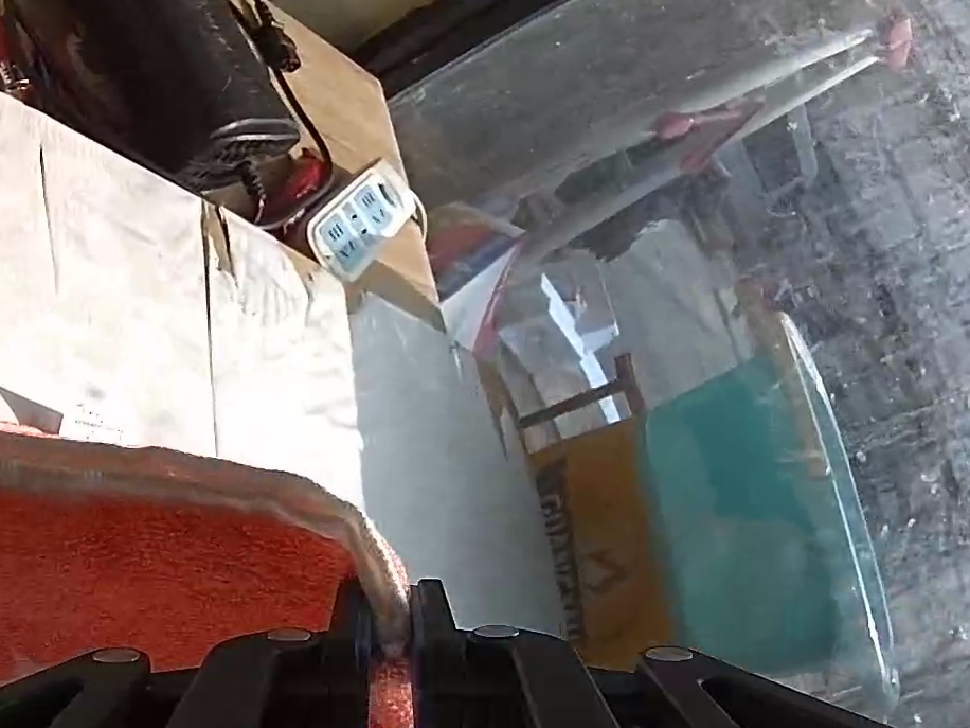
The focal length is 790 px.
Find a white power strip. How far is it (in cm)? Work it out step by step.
Position in the image: (371, 210)
Opposite edges: (335, 194), (383, 243)
Size in the image = √((383 − 335)² + (243 − 194)²) = 69 px
True size ≈ 4.9 cm
Distance from the camera = focal length × true size ÷ size in the image = 790 × 4.9 ÷ 69 = 56.1 cm
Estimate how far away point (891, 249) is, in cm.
48.8
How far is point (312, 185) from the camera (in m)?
0.509
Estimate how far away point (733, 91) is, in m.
0.579
